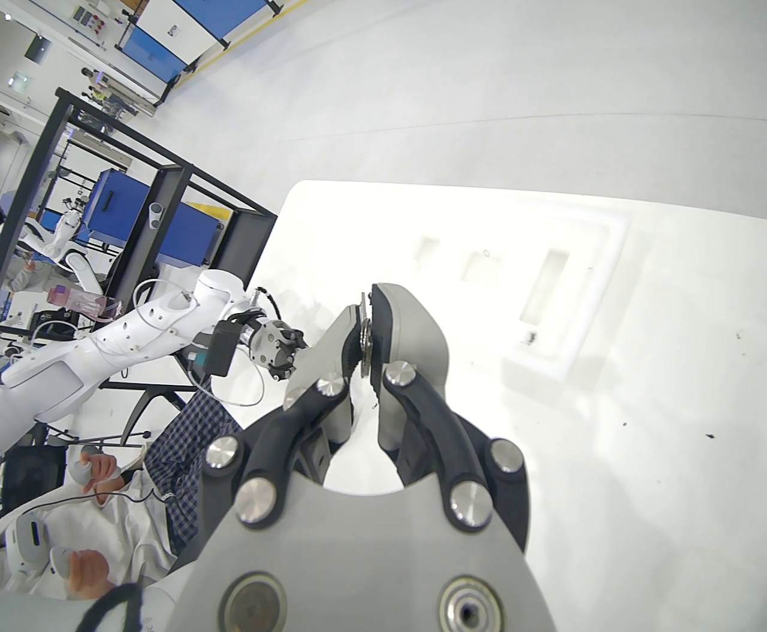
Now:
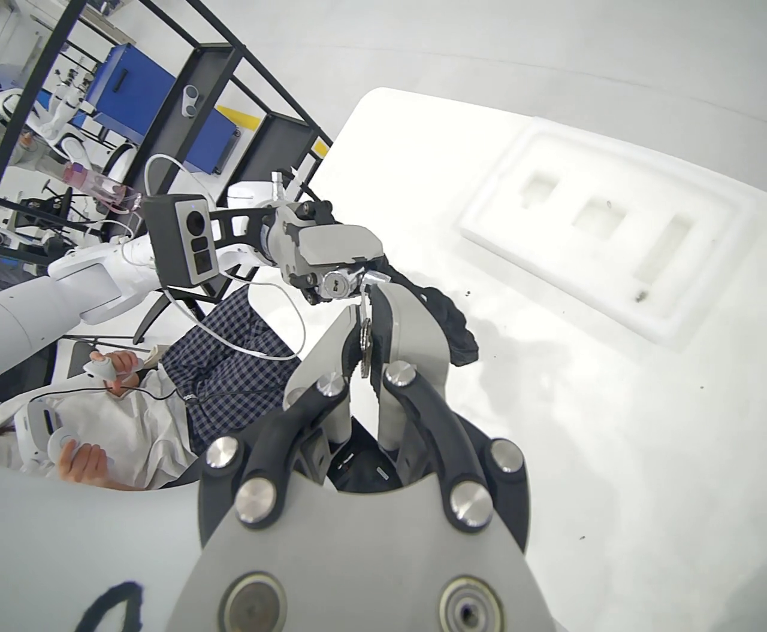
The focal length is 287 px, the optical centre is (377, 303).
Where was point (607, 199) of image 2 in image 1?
[485, 248]
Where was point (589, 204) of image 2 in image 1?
[474, 256]
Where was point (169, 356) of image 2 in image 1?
[150, 454]
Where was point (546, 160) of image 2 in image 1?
[431, 222]
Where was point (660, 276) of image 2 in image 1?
[547, 315]
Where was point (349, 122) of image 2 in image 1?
[282, 214]
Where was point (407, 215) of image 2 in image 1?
[332, 289]
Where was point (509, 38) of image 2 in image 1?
[435, 104]
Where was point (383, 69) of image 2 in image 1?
[335, 151]
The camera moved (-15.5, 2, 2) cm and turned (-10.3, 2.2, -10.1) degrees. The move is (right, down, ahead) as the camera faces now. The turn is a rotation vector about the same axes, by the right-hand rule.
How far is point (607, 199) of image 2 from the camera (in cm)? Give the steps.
Same point in image 1: (485, 248)
Lens distortion: too large to triangulate
Estimated depth ≈ 36.9 cm
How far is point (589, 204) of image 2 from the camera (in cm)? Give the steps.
Same point in image 1: (474, 256)
Lens distortion: too large to triangulate
Estimated depth ≈ 37.9 cm
